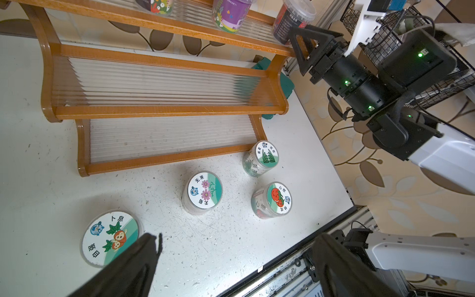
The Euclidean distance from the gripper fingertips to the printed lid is 289 millimetres.
